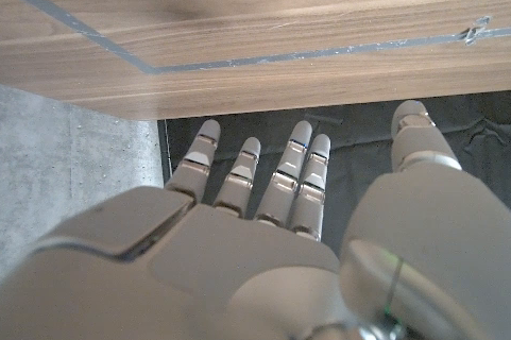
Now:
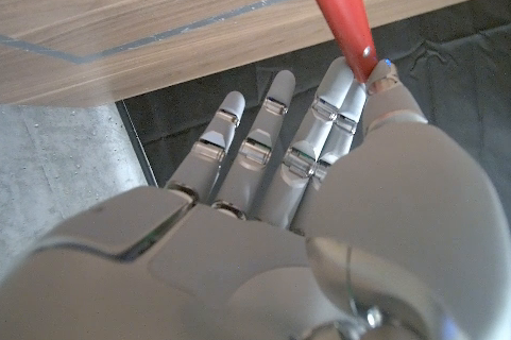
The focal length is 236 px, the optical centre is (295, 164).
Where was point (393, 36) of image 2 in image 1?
[449, 109]
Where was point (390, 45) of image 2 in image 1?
[445, 117]
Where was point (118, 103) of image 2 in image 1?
[160, 122]
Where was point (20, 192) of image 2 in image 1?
[40, 192]
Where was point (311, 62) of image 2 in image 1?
[363, 118]
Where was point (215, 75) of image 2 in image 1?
[262, 113]
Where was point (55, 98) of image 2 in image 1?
[106, 104]
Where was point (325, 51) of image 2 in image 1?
[379, 111]
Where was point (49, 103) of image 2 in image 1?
[98, 108]
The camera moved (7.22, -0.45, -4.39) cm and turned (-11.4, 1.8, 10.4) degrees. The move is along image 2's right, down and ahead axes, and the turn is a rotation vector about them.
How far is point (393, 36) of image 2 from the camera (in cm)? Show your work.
In image 1: (449, 109)
Lens distortion: small, but non-square pixels can throw off triangulation
Depth ≈ 56.1 cm
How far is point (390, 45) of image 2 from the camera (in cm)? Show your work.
In image 1: (445, 117)
Lens distortion: small, but non-square pixels can throw off triangulation
Depth ≈ 56.5 cm
